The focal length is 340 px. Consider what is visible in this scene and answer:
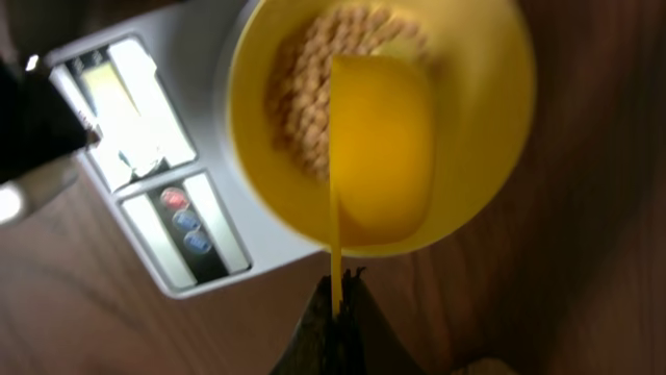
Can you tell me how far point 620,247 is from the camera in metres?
0.280

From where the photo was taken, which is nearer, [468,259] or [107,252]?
[107,252]

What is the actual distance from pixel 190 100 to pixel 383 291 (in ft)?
0.609

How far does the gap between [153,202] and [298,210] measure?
3.81 inches

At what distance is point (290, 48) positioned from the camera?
0.489ft

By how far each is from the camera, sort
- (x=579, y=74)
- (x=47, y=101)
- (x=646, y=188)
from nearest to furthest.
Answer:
(x=47, y=101) < (x=579, y=74) < (x=646, y=188)

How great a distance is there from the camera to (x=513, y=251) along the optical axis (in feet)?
0.863

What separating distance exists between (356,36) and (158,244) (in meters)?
0.161

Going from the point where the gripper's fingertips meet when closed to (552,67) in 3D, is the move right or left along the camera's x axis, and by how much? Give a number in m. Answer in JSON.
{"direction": "right", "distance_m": 0.147}

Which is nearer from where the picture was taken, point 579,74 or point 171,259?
point 171,259

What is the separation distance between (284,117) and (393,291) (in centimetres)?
16.5

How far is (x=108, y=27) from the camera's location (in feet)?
0.575

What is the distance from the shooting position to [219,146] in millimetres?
181

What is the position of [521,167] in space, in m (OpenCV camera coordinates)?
(0.138, -0.013, 0.241)

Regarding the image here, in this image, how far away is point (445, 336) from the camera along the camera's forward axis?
27.9 centimetres

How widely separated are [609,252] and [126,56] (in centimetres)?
37.3

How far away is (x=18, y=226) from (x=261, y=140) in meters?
0.170

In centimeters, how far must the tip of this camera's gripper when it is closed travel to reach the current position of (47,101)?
9.1

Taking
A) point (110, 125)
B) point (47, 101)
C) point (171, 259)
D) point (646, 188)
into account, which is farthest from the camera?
point (646, 188)

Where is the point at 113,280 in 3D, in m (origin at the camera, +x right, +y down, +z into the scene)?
(-0.142, 0.062, 0.220)

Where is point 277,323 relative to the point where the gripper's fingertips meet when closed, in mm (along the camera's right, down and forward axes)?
(-39, 67, 154)

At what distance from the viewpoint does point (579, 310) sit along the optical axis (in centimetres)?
29.5

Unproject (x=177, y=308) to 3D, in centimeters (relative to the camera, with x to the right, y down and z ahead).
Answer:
(-10.6, 8.5, 23.3)

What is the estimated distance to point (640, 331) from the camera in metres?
0.317

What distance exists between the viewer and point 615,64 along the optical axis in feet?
0.749

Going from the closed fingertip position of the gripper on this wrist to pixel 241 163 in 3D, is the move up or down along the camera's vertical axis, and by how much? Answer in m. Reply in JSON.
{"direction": "up", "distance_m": 0.043}

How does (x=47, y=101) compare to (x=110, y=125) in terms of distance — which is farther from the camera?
(x=110, y=125)
